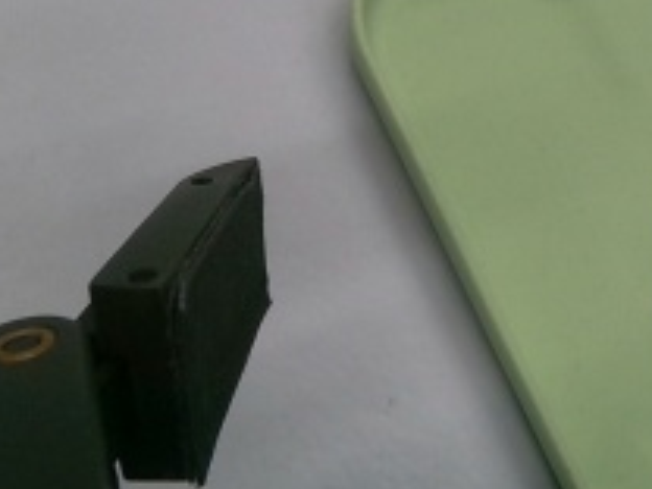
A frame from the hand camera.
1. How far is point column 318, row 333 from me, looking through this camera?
Roughly 167 millimetres
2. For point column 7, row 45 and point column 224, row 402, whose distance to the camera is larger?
Point column 7, row 45
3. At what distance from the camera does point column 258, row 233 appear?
Roughly 107 millimetres
